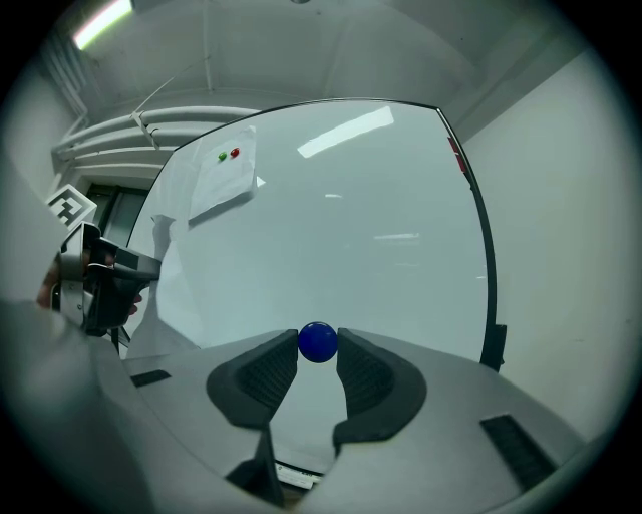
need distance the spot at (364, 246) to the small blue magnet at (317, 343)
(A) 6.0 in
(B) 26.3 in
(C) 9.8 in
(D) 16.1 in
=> A
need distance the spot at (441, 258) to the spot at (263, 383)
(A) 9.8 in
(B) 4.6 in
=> A
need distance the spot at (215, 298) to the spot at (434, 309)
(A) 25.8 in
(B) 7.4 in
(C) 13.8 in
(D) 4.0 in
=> C
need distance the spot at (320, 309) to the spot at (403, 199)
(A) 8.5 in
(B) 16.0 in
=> A
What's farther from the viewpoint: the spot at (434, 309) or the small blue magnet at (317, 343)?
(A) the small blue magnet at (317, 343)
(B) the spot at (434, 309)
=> B
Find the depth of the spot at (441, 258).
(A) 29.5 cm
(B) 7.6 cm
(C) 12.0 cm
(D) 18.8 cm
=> D
